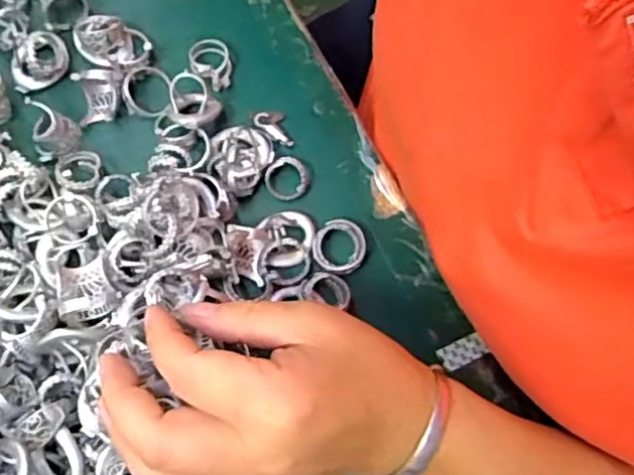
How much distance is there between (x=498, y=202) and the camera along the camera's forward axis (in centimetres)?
27.3

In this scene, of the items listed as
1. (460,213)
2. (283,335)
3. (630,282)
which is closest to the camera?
(630,282)

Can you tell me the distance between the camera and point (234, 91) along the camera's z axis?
37.5 cm

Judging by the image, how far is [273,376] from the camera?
239mm

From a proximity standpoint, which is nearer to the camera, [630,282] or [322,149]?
[630,282]

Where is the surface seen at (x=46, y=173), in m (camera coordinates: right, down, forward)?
(-0.144, -0.034, 0.346)

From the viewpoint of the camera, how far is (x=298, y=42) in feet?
1.256

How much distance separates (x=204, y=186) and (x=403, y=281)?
0.387 feet

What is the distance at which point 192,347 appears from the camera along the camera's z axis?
24.7cm

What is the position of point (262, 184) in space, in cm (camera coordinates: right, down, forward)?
(-3.0, -2.9, 35.8)

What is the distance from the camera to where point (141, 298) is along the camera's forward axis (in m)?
0.318

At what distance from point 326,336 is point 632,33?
14.8cm

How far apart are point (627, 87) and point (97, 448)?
253 millimetres

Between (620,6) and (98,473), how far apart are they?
0.864 feet

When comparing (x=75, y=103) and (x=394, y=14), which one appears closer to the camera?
(x=394, y=14)

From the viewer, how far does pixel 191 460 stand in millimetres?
241

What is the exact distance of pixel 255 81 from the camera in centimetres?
37.8

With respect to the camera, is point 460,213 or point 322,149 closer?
point 460,213

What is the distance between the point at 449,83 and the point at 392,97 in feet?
0.197

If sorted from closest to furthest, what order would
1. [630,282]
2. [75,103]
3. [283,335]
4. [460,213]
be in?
[630,282]
[283,335]
[460,213]
[75,103]

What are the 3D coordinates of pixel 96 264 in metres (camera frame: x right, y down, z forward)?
(-0.108, 0.013, 0.318)

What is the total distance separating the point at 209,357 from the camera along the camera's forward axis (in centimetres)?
24.1

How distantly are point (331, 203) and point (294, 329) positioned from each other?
4.52 inches
